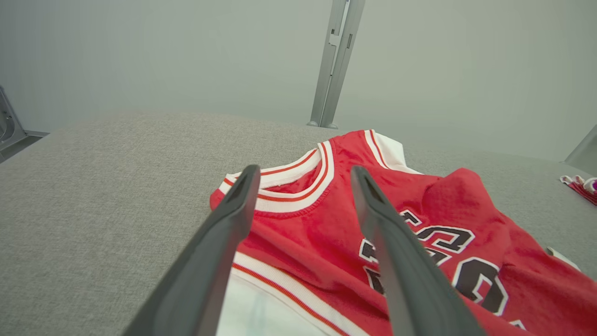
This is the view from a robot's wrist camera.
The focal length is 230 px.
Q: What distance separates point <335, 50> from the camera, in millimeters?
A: 606 mm
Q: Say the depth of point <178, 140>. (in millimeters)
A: 298 mm
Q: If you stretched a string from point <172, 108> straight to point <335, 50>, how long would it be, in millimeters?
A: 508 mm
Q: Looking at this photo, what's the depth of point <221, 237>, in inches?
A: 2.8 in
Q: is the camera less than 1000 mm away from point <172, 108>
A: yes
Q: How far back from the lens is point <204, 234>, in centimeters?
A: 7.0 cm
